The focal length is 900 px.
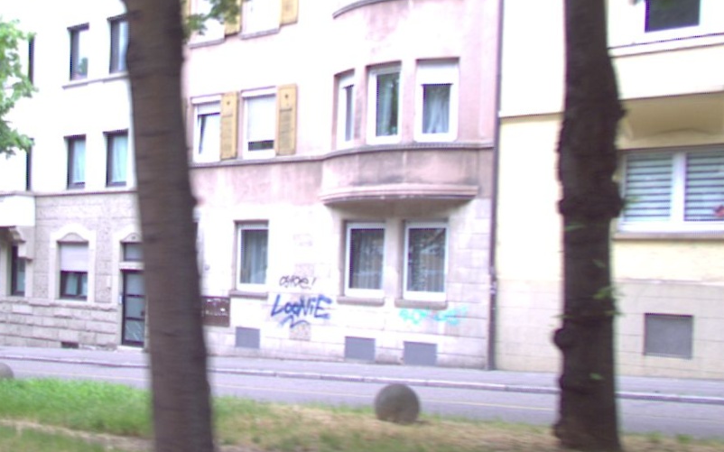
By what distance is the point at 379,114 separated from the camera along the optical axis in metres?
20.5

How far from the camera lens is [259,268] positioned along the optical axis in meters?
23.1

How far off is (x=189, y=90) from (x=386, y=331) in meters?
17.0

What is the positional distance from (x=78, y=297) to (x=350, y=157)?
10.4 m

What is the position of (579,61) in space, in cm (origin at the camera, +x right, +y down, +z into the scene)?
(170, -128, 793)

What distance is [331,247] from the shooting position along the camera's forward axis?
69.4 feet

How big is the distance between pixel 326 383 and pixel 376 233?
4712 millimetres

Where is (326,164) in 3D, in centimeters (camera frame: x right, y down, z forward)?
(-87, -139, 2123)

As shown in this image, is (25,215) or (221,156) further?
(25,215)

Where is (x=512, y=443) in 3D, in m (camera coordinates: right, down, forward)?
(1.27, 1.84, 8.18)

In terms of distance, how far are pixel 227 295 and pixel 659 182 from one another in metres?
10.1

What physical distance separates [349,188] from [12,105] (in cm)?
751

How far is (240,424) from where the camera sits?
8.69 m

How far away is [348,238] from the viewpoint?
21.1m

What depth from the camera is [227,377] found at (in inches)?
741

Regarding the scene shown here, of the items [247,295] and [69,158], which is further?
[69,158]

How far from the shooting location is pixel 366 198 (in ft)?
65.5

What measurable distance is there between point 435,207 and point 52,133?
12.9 m

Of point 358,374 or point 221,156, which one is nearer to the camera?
point 358,374

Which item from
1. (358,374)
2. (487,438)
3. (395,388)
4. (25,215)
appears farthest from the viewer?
(25,215)

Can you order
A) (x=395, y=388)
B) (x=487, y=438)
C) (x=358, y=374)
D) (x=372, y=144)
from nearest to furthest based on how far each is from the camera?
(x=487, y=438) → (x=395, y=388) → (x=358, y=374) → (x=372, y=144)

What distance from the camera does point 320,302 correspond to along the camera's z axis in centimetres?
2119

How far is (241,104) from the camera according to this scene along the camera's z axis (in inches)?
902
